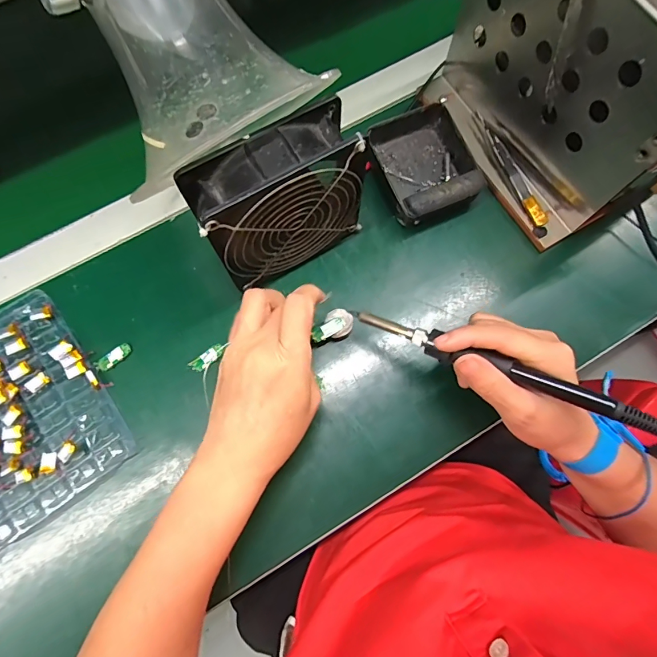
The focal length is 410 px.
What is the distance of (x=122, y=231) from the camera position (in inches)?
14.77

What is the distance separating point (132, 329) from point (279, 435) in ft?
0.598

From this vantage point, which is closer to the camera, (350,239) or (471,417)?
(471,417)

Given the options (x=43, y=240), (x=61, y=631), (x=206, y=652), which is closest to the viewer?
(x=61, y=631)

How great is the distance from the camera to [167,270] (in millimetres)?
365

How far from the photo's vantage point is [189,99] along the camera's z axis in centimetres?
24.9

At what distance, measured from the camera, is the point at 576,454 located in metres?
0.287

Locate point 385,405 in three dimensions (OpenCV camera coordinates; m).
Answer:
(0.047, 0.063, 0.331)

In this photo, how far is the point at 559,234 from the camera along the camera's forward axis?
1.180ft

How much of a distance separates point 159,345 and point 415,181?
27.4 centimetres

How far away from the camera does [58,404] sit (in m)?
0.325

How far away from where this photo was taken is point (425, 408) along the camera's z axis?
0.333 metres

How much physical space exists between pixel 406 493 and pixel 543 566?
0.593 ft

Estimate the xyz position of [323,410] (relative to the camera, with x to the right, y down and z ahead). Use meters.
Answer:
(-0.004, 0.067, 0.329)

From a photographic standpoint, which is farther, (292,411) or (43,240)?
(43,240)

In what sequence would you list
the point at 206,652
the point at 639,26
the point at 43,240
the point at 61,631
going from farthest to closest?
1. the point at 206,652
2. the point at 43,240
3. the point at 61,631
4. the point at 639,26

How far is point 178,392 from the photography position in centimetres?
33.6

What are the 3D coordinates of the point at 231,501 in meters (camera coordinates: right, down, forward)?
(-0.058, 0.103, 0.243)

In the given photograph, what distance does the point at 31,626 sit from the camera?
290 millimetres

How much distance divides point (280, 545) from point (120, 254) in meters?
0.285

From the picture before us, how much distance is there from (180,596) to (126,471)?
0.118 m

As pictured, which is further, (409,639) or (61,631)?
(61,631)

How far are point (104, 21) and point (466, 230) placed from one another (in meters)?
0.311
